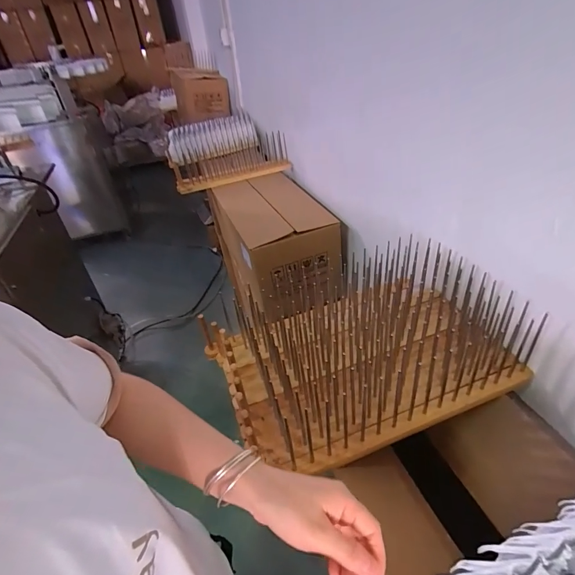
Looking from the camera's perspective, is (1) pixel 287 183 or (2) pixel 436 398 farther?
(1) pixel 287 183

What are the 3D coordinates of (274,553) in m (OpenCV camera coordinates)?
(-0.041, 0.836, 1.111)

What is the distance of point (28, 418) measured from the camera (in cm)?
20.5

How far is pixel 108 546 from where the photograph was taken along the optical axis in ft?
0.69

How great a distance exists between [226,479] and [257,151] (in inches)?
64.73

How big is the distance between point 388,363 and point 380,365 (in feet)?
0.05

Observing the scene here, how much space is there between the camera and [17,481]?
0.18m

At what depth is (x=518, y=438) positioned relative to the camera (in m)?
0.56

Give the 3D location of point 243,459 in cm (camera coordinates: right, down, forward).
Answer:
(-4.1, 16.1, 33.0)

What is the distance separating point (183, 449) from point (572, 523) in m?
0.40

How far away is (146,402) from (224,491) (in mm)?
124

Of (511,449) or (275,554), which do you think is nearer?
(511,449)

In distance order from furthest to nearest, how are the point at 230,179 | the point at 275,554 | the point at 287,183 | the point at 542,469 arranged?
the point at 230,179, the point at 287,183, the point at 275,554, the point at 542,469

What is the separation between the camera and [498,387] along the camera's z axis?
0.59 meters

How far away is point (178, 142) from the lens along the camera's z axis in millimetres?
1760

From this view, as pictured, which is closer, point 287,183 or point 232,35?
point 287,183

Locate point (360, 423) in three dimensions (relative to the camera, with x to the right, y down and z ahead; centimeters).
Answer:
(11.8, 21.7, 56.6)

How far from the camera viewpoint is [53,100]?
1142 millimetres

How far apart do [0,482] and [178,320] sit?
1912 mm

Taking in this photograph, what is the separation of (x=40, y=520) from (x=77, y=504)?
2.3 centimetres

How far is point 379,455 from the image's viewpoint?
607 mm

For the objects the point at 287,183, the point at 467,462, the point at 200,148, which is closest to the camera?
the point at 467,462

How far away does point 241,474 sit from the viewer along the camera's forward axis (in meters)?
0.32
